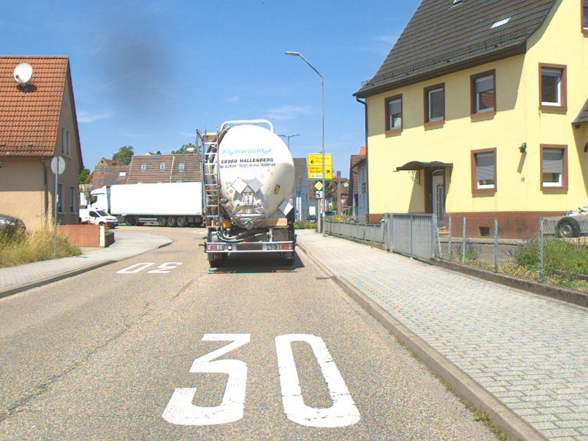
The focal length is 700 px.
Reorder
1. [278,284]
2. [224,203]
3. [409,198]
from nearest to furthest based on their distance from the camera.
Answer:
[278,284] < [224,203] < [409,198]

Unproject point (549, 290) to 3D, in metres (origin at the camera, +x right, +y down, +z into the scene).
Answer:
(3.96, 1.03, 11.09)

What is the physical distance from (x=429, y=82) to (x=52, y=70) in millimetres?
18496

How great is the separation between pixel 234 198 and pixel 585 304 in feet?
32.5

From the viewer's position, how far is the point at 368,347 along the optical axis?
810 cm

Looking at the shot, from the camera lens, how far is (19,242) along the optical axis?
2232 cm

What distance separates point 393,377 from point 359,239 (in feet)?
76.9

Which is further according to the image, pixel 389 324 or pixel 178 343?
pixel 389 324

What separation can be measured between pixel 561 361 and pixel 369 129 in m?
28.3

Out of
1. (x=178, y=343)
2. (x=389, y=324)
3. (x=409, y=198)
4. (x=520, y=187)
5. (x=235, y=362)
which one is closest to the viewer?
(x=235, y=362)

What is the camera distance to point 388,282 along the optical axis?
13.9m

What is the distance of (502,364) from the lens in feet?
21.5

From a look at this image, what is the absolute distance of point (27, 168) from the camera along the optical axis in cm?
3128

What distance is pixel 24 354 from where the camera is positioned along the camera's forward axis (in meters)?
7.58

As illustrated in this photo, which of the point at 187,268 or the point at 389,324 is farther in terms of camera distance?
the point at 187,268

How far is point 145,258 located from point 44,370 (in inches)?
740

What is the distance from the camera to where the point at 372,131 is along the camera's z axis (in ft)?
112

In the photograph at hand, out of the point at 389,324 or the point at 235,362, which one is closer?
the point at 235,362

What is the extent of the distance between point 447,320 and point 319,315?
2152 millimetres

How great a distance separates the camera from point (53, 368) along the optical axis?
6.93m

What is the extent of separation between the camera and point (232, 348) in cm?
811

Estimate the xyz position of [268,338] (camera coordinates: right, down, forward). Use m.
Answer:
(-0.32, 1.40, 8.75)

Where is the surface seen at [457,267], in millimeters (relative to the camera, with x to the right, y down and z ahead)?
(3653, 1009, 15875)
